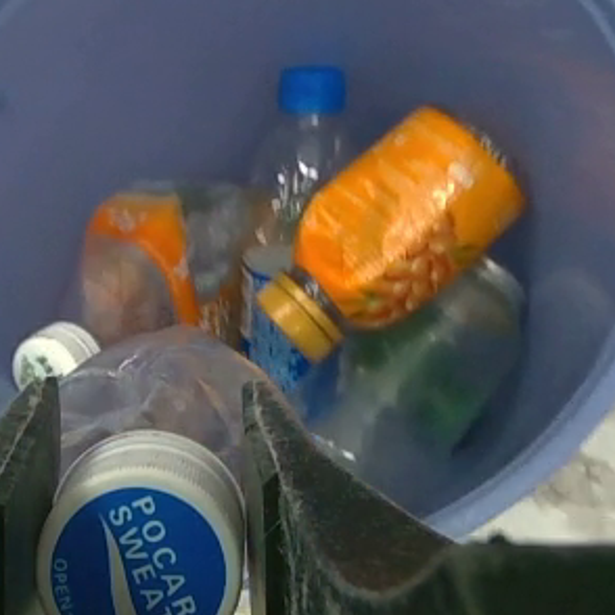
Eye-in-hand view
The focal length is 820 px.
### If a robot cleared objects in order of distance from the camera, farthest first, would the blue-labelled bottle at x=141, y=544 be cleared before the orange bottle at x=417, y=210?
no

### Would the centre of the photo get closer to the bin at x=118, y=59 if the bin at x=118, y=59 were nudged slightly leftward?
no

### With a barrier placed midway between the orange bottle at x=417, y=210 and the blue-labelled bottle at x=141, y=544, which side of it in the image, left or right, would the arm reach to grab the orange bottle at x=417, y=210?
right

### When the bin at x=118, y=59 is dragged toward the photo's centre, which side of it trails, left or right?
left

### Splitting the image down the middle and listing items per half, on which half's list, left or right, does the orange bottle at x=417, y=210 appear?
right

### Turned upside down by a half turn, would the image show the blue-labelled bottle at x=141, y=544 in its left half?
no

